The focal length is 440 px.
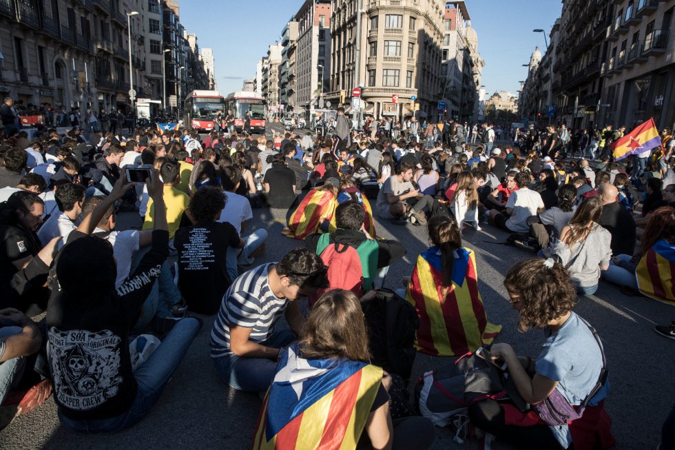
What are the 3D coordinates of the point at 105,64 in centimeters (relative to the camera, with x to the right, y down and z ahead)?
(-2340, -1616, 4478)

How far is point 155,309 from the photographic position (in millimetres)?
4207

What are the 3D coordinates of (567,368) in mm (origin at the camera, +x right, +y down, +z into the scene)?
(1364, 850, 2641)

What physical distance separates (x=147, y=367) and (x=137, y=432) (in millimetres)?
429

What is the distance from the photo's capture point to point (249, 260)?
6.29 meters

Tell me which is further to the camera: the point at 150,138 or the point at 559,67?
the point at 559,67

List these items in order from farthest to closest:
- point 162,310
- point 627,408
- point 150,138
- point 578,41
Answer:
point 578,41 > point 150,138 > point 162,310 > point 627,408

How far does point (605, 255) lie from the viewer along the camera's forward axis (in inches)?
219

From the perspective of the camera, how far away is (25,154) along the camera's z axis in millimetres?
6621

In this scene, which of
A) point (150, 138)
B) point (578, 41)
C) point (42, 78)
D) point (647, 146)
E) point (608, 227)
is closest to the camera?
point (608, 227)

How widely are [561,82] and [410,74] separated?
21.2 metres

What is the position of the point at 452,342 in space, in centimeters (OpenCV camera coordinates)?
(106, 109, 413)

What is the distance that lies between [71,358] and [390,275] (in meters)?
4.36

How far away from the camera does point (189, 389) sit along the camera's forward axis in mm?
3598

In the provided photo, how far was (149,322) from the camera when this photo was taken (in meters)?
4.29

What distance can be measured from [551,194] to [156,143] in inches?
369

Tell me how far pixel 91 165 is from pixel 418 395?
9.26 m

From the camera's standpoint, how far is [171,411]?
11.0 feet

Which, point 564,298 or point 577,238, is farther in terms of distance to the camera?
point 577,238

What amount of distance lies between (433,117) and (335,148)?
59.4 metres

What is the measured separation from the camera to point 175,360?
11.0 ft

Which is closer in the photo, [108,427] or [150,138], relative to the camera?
[108,427]

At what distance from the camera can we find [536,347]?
4.41 meters
